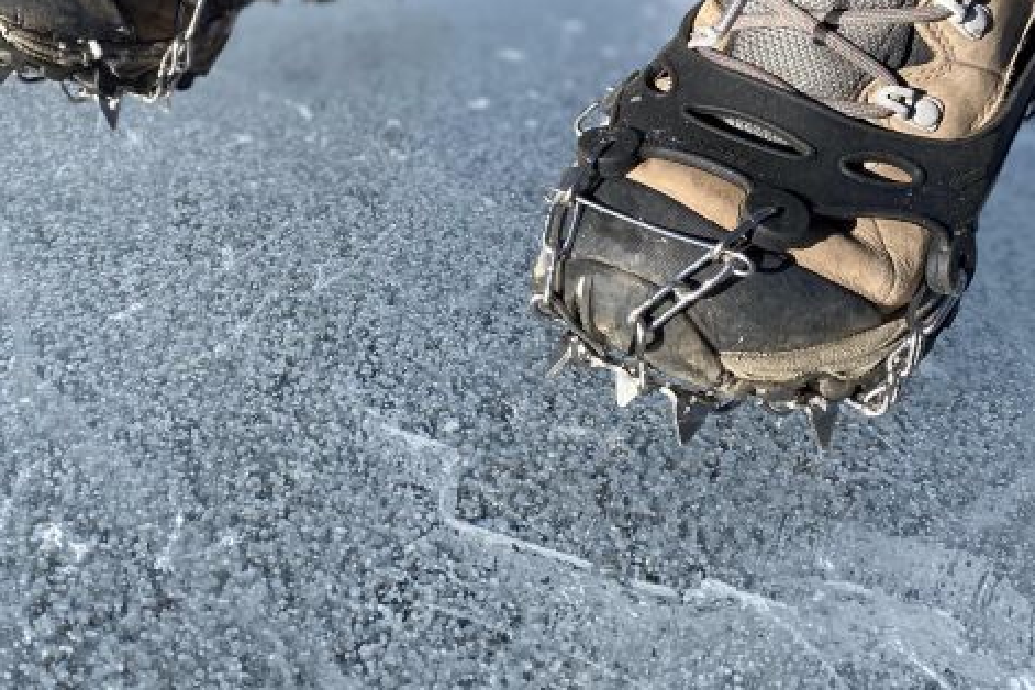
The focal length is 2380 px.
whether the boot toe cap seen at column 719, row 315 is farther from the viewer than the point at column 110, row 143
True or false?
false
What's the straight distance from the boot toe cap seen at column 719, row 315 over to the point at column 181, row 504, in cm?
15.6
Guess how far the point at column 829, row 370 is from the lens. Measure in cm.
65.9
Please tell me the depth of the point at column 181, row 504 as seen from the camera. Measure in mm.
658
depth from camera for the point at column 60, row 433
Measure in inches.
26.7
